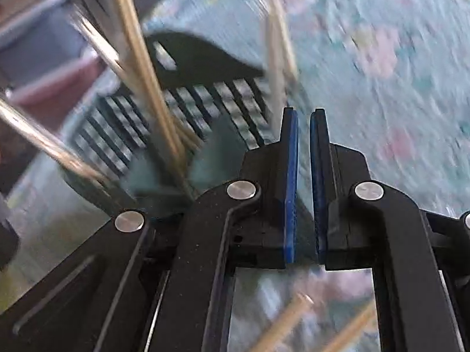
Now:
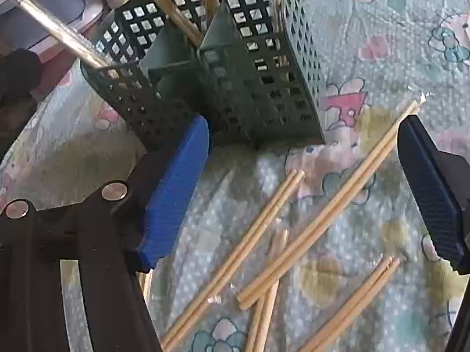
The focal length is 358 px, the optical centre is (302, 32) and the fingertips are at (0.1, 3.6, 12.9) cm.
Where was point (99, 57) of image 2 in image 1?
[81, 160]
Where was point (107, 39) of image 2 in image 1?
[89, 134]
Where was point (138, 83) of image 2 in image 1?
[121, 198]
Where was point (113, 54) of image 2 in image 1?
[97, 149]
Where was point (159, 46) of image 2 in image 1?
[145, 159]
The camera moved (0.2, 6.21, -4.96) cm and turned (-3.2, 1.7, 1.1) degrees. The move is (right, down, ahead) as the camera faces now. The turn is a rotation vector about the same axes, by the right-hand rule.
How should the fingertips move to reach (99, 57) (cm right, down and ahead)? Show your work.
Same point in image 1: (81, 160)
Lens distortion: too large to triangulate
Estimated depth ≈ 25.5 cm
Right of the camera ≈ -16.3 cm
Down from the camera ≈ 2.1 cm
Offset = (right, down, depth) - fingertips = (-16.3, 2.1, 25.5) - (0.1, 3.6, 12.9) = (-16.4, -1.5, 12.6) cm
Between the fingers? no
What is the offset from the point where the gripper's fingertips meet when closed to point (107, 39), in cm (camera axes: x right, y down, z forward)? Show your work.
Same point in image 1: (89, 134)
Lens distortion: too large to triangulate
Estimated depth ≈ 28.4 cm
Right of the camera ≈ -17.3 cm
Down from the camera ≈ 0.7 cm
Offset = (right, down, depth) - fingertips = (-17.3, 0.7, 28.4) - (0.1, 3.6, 12.9) = (-17.4, -2.9, 15.5) cm
Between the fingers? no
